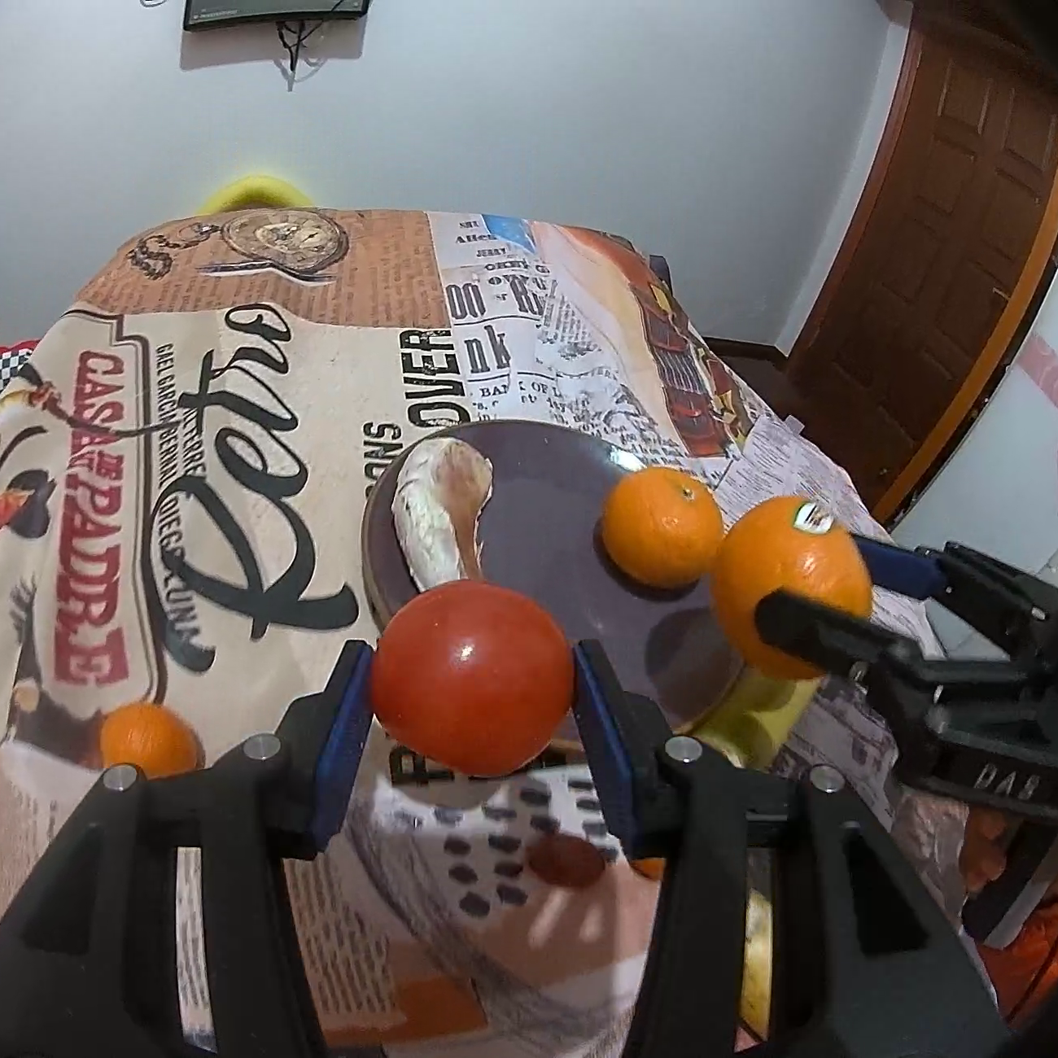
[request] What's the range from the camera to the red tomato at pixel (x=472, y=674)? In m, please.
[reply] 0.10 meters
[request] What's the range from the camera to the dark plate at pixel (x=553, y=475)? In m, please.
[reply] 0.28 meters
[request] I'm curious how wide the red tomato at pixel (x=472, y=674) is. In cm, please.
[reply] 5 centimeters
